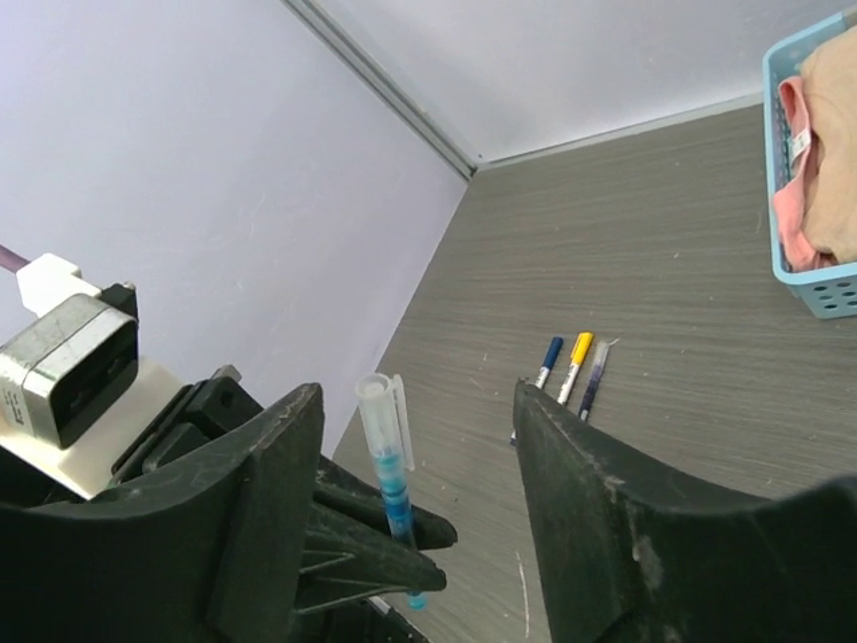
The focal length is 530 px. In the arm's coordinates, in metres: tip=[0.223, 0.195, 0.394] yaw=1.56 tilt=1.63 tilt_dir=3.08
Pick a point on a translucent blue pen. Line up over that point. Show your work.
Translucent blue pen: at (379, 394)
Going straight down, the gripper lands: below the picture
Error right in the picture ≈ -0.015 m
Error up in the picture ≈ 0.007 m
Picture right, in the arm's axes = (cos(yaw), sin(yaw)) = (cos(1.56), sin(1.56)) = (0.011, 1.000)
Picture up, in the arm's axes = (-sin(yaw), cos(yaw)) = (-1.000, 0.011)
Move = error right * picture right + error up * picture up = -0.015 * (0.011, 1.000) + 0.007 * (-1.000, 0.011) = (-0.007, -0.015) m
Goal = tip + move = (0.223, 0.195) + (-0.007, -0.015) = (0.216, 0.180) m
Distance to move = sqrt((-0.007)^2 + (-0.015)^2) = 0.017 m
Lined up to begin with (within 0.02 m)? 0.017 < 0.02, so yes
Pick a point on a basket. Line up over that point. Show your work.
Basket: at (828, 288)
Going straight down, the gripper lands: below the picture
Error right in the picture ≈ 0.135 m
Error up in the picture ≈ 0.212 m
Picture right, in the arm's axes = (cos(yaw), sin(yaw)) = (cos(1.56), sin(1.56)) = (0.011, 1.000)
Picture up, in the arm's axes = (-sin(yaw), cos(yaw)) = (-1.000, 0.011)
Move = error right * picture right + error up * picture up = 0.135 * (0.011, 1.000) + 0.212 * (-1.000, 0.011) = (-0.211, 0.137) m
Goal = tip + move = (0.223, 0.195) + (-0.211, 0.137) = (0.012, 0.332) m
Distance to move = sqrt((-0.211)^2 + 0.137^2) = 0.252 m
Lined up to begin with (within 0.02 m)? 0.252 >= 0.02, so no
